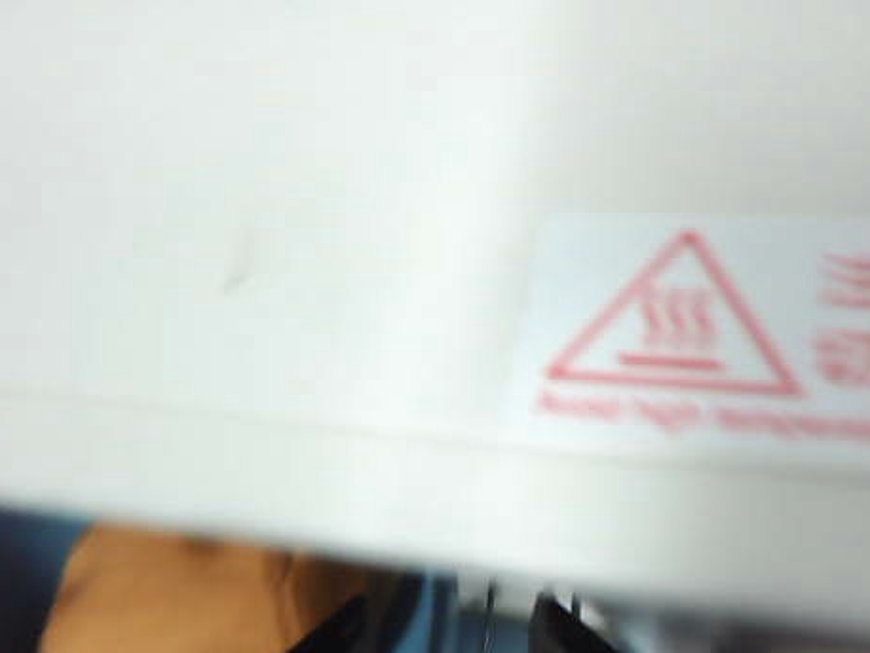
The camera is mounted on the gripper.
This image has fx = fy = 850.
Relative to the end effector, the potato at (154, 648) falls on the left.
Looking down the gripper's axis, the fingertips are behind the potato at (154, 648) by 2 centimeters.
